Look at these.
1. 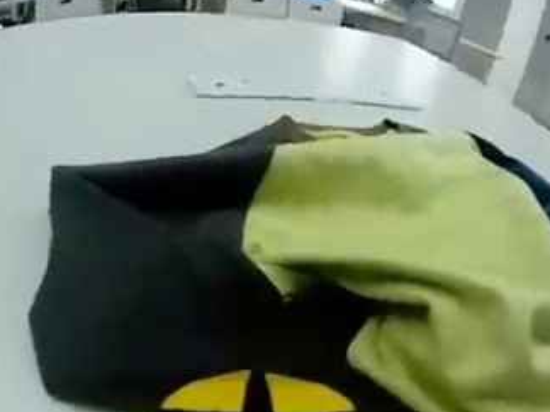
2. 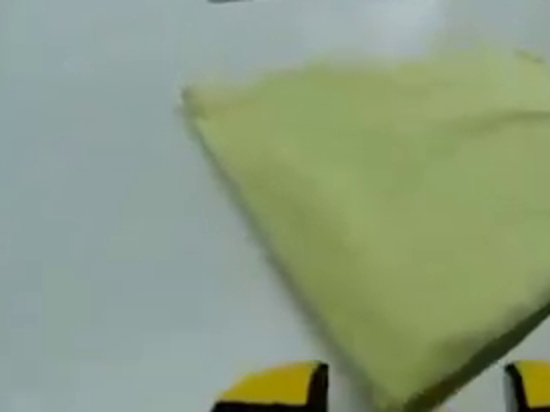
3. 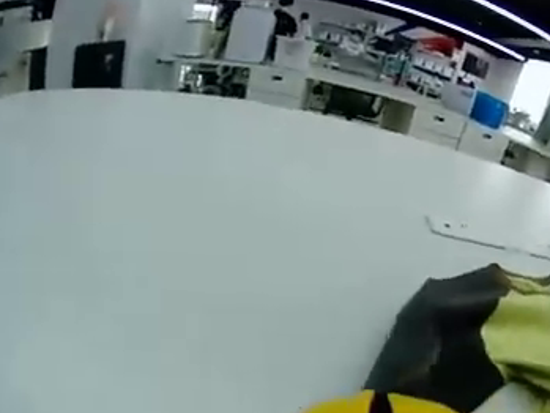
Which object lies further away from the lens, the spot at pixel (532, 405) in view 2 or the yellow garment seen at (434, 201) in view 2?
yellow garment seen at (434, 201) in view 2
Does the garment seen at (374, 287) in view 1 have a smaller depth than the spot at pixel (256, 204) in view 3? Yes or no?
yes
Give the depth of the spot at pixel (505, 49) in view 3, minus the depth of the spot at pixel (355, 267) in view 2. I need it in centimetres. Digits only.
509.7
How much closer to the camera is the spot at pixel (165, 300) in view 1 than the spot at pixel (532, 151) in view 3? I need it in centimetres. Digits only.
242.3
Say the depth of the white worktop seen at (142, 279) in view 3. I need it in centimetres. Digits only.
28.4
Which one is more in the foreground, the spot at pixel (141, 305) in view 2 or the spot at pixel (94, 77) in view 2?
spot at pixel (141, 305) in view 2
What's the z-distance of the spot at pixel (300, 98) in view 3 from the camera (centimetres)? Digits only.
223.1
